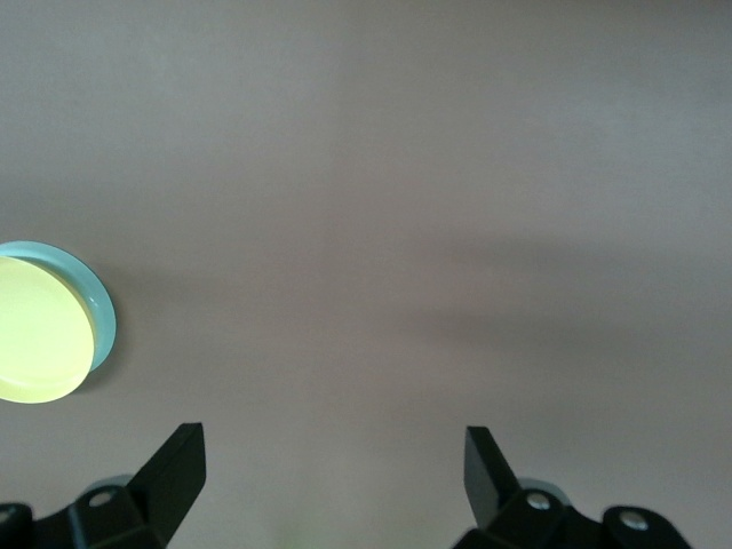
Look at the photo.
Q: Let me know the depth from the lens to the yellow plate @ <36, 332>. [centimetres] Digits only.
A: 53.0
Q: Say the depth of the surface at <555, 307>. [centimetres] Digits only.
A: 52.9
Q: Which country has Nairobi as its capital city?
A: Nairobi is the capital city of Kenya.
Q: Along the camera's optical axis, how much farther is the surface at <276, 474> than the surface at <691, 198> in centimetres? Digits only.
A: 10.4
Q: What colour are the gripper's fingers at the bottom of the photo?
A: The gripper's fingers are black.
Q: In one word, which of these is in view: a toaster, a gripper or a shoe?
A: Gripper
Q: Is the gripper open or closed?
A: It is open.
